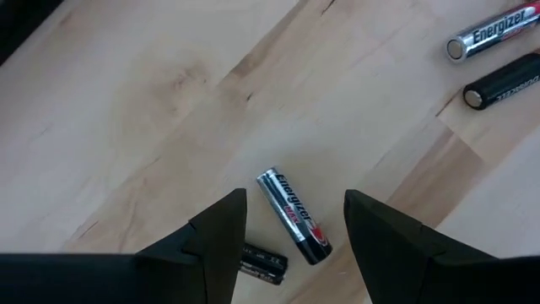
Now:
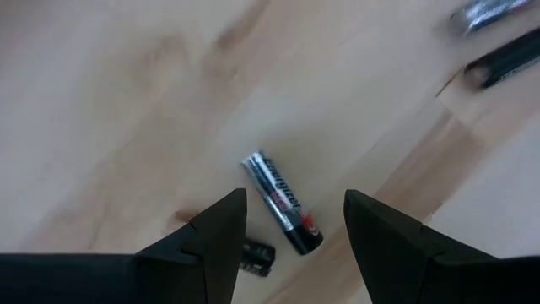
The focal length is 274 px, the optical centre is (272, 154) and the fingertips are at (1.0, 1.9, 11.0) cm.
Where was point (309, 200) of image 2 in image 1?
[319, 213]
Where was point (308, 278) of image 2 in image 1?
[318, 287]
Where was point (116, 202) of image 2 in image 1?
[141, 212]
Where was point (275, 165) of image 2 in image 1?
[287, 181]
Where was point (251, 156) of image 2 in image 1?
[265, 173]
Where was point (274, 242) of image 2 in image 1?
[286, 252]
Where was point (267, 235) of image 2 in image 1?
[279, 245]
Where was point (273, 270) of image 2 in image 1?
[286, 279]
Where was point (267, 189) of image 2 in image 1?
[280, 203]
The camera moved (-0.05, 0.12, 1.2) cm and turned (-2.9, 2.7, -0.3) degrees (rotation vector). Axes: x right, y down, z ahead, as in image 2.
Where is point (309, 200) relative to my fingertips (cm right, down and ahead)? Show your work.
Same point in image 1: (319, 213)
Lens distortion: small
With the camera's turn undone = (319, 213) rotated by (2.9, -2.7, 0.3) degrees = (305, 198)
Disparity in x = 305 - 309 = -4 px, too small to triangulate
Estimated depth ≈ 13.0 cm
Right of the camera = (x - centre x) · depth / focal length = (309 - 272) · 13.0 / 274 = 1.8 cm
Down from the camera = (y - centre y) · depth / focal length = (200 - 154) · 13.0 / 274 = 2.2 cm
From the fingertips = (right, down, depth) - fingertips = (1.8, 2.2, 13.0) - (1.0, 1.9, 11.0) = (0.8, 0.3, 2.0) cm
Between the fingers? no
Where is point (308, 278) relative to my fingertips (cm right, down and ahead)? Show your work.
Same point in image 1: (318, 287)
Lens distortion: small
With the camera's turn undone = (318, 287) rotated by (2.9, -2.7, 0.3) degrees = (303, 270)
Disparity in y = 270 - 278 = -8 px, too small to triangulate
Estimated depth ≈ 13.1 cm
Right of the camera = (x - centre x) · depth / focal length = (308 - 272) · 13.1 / 274 = 1.7 cm
Down from the camera = (y - centre y) · depth / focal length = (278 - 154) · 13.1 / 274 = 5.9 cm
From the fingertips = (right, down, depth) - fingertips = (1.7, 5.9, 13.1) - (1.0, 1.9, 11.0) = (0.7, 4.0, 2.1) cm
Between the fingers? no
